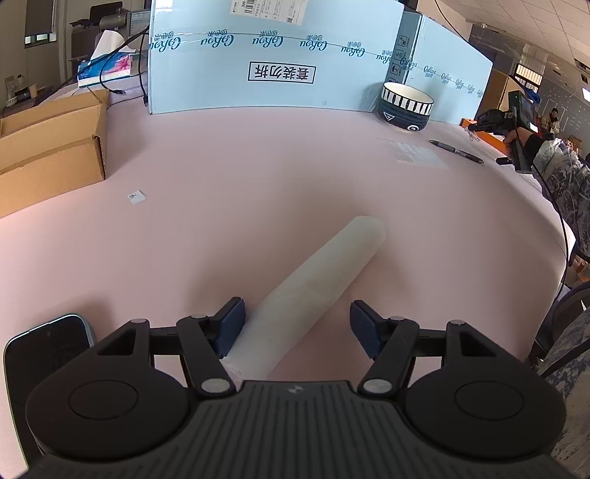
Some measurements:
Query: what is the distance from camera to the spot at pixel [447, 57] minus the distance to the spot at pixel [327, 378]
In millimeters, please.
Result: ~396 mm
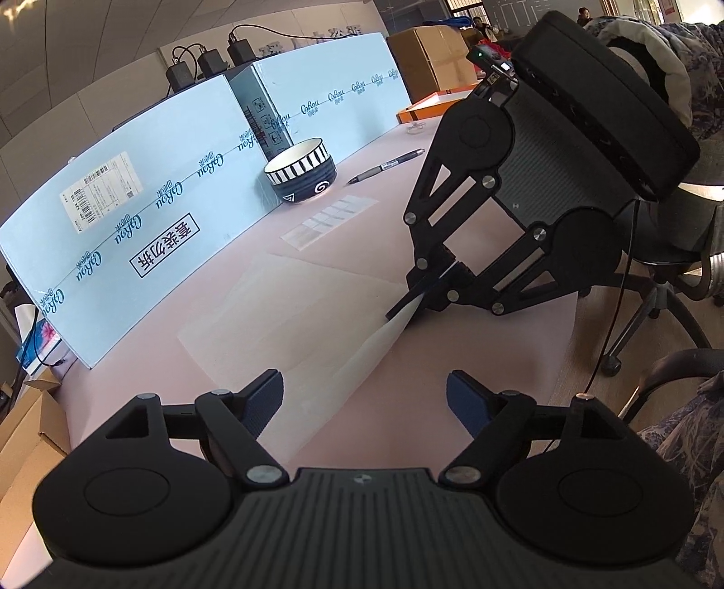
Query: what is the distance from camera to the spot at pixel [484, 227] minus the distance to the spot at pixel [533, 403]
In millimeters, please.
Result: ~186 mm
